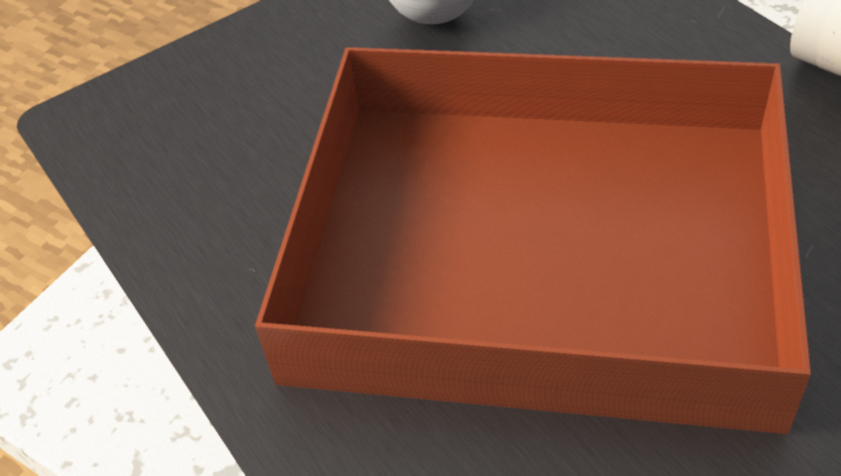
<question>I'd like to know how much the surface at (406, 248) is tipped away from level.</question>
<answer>About 0 deg.</answer>
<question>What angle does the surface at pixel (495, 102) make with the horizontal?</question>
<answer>About 90 deg.</answer>
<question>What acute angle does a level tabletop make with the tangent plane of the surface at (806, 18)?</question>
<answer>About 72 deg.</answer>
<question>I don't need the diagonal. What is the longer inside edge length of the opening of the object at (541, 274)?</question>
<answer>About 219 mm.</answer>
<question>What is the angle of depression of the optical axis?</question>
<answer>About 49 deg.</answer>
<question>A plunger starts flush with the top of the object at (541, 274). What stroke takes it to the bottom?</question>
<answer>About 43 mm.</answer>
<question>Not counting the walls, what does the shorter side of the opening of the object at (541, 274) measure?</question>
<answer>About 181 mm.</answer>
